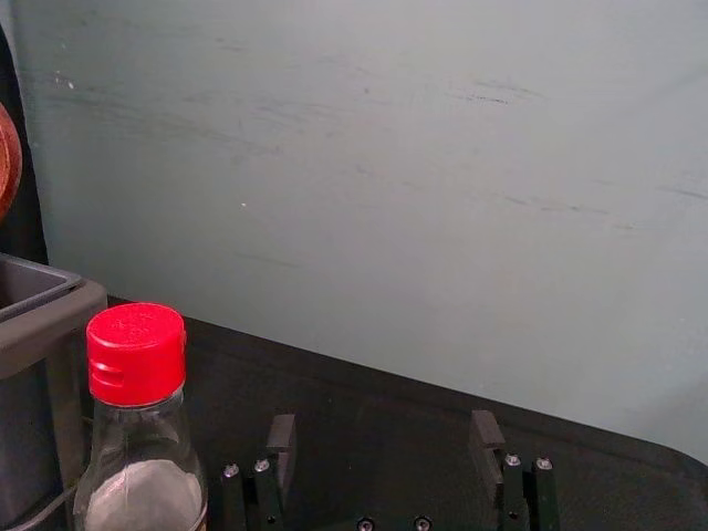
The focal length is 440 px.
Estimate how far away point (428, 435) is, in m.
0.353
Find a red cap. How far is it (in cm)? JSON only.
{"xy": [136, 340], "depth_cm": 13.2}
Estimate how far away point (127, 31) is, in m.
0.660
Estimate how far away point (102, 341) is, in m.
0.129
